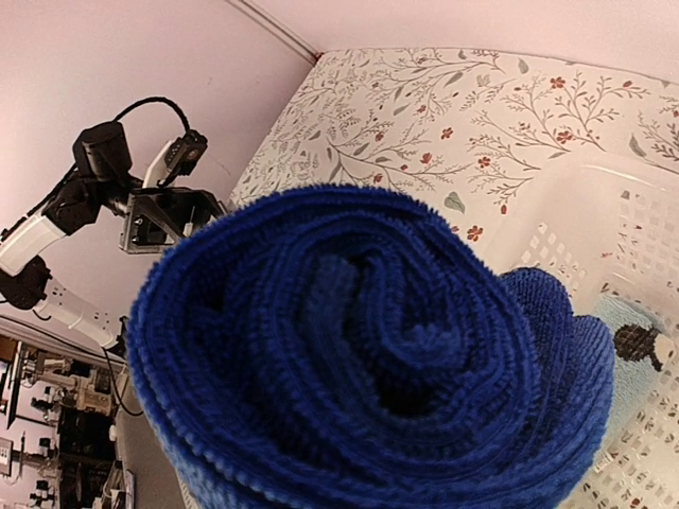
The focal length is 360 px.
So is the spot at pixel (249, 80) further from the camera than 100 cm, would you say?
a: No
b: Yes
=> a
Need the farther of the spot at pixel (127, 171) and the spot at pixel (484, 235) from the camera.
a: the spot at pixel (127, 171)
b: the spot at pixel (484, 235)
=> a
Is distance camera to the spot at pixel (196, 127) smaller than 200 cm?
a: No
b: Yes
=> b
